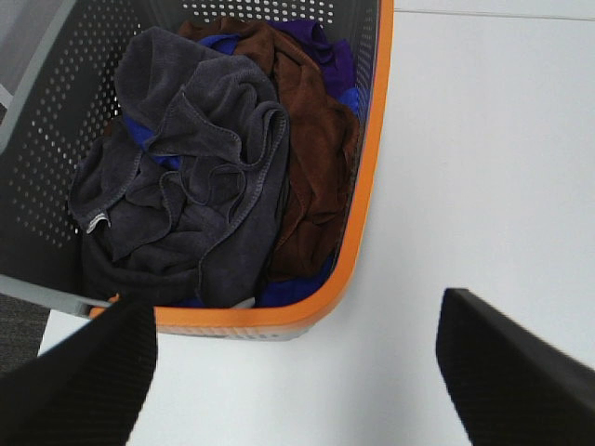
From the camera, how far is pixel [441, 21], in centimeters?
57.8 centimeters
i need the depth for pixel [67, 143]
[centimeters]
40.7 centimeters
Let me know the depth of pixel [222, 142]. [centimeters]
39.6 centimeters
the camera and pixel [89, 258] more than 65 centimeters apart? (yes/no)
no
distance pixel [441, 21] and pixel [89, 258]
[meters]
0.487 meters
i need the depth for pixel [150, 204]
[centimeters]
41.4 centimeters
